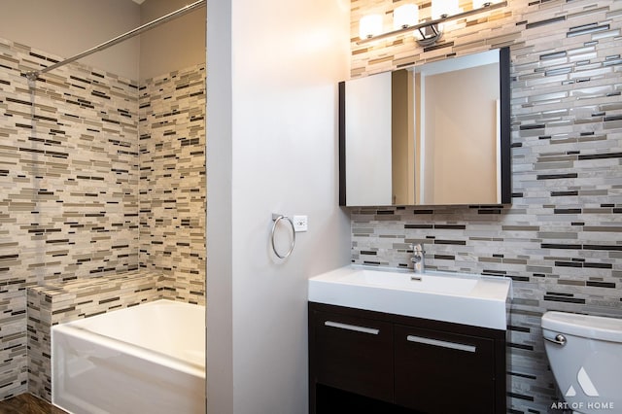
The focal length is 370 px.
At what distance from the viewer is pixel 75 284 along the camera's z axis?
257cm

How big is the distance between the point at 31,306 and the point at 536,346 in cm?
297

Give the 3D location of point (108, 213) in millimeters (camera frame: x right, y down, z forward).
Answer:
(-1605, 50, 2895)

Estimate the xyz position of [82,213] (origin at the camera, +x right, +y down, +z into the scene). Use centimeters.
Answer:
(-171, 5, 273)

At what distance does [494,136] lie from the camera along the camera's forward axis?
5.97ft

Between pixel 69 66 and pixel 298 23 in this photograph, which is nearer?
pixel 298 23

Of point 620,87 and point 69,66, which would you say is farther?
point 69,66

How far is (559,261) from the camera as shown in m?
1.75

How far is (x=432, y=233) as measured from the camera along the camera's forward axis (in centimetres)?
209

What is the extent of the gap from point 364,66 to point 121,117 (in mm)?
2018

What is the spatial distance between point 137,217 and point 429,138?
243cm

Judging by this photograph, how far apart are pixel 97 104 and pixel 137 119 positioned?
337mm

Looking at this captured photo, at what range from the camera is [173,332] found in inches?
105

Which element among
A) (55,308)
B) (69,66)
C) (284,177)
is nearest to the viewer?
(284,177)

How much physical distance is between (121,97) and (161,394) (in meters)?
2.35

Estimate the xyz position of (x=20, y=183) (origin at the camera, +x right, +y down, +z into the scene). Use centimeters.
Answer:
(-189, -16, 238)

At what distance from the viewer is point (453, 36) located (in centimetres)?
206

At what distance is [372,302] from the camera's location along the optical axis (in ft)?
5.59

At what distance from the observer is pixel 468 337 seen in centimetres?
149

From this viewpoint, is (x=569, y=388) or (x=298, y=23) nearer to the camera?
(x=569, y=388)

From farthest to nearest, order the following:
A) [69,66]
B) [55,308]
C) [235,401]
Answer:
[69,66] > [55,308] > [235,401]

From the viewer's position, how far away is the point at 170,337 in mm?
2658

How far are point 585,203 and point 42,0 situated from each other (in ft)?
11.7
